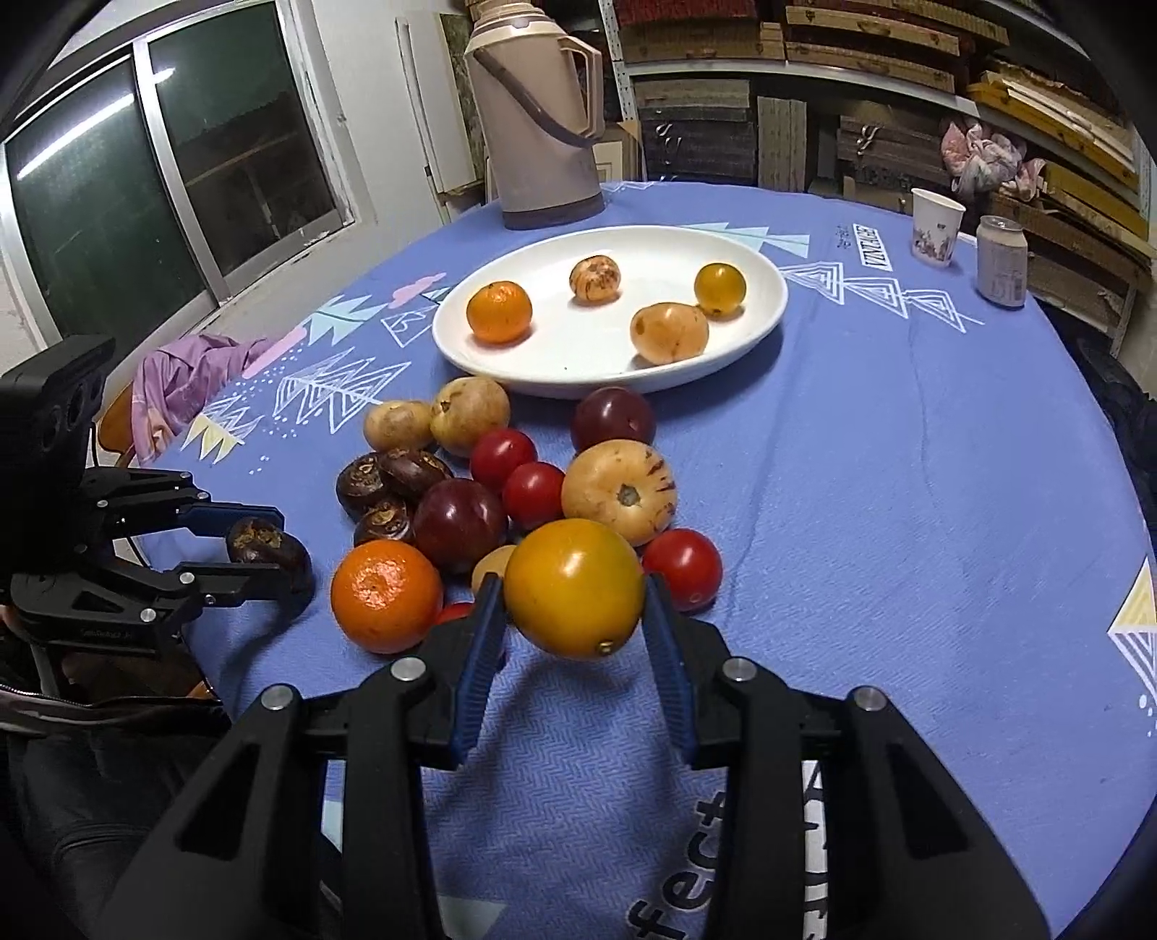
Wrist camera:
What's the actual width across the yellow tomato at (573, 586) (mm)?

36 mm

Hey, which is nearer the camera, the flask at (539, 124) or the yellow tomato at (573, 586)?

The yellow tomato

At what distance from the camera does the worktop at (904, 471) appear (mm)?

180 mm

